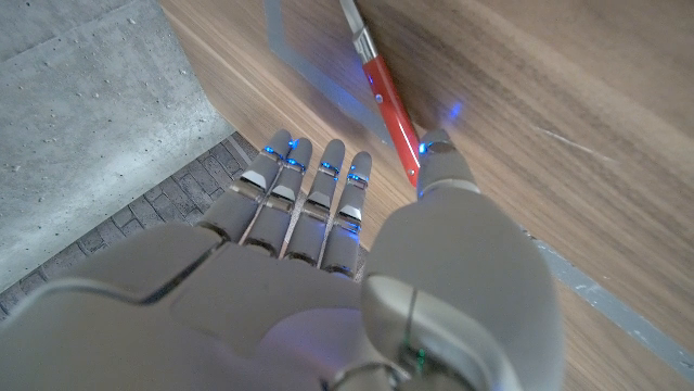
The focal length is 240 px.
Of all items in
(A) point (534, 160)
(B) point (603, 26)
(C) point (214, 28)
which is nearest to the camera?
(B) point (603, 26)

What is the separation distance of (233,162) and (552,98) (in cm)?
43.4

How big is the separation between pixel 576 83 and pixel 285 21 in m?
0.173

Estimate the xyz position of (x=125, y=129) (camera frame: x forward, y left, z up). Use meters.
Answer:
(0.376, 0.339, 0.103)

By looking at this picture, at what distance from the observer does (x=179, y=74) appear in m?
0.387

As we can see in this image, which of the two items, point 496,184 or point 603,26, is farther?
point 496,184

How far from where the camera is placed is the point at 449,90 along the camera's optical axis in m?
0.127

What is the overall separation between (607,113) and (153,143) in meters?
0.557

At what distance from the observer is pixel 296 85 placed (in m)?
0.219

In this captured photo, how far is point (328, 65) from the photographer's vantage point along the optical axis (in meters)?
0.175

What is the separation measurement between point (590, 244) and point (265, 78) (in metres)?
0.284

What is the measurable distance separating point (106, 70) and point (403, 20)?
15.49 inches

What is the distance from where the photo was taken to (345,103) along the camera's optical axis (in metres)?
0.190

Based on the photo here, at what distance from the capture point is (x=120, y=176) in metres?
0.418

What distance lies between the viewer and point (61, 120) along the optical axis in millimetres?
307

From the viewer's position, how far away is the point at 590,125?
0.097 metres

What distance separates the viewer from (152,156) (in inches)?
17.44

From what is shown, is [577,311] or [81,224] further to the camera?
[81,224]

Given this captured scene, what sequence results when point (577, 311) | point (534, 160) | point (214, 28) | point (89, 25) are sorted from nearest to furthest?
point (534, 160), point (577, 311), point (214, 28), point (89, 25)

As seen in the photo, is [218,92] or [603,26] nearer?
[603,26]

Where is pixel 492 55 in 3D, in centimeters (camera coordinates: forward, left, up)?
(10.4, -6.5, 5.8)

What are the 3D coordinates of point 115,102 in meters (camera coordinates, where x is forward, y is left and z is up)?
(0.342, 0.323, 0.130)

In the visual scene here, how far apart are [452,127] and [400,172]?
65mm
